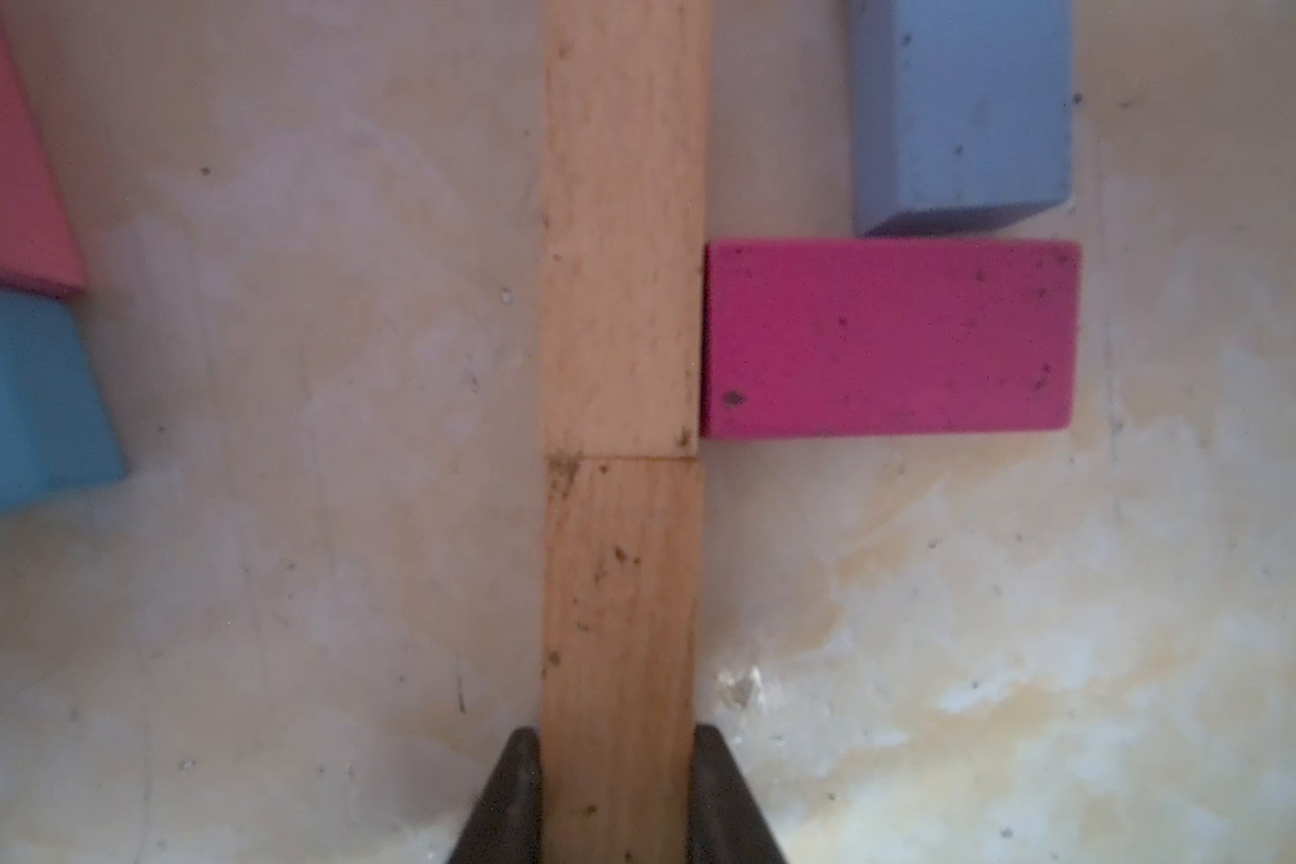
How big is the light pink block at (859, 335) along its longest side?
6.1 centimeters
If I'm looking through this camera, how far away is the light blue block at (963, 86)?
8.0 centimeters
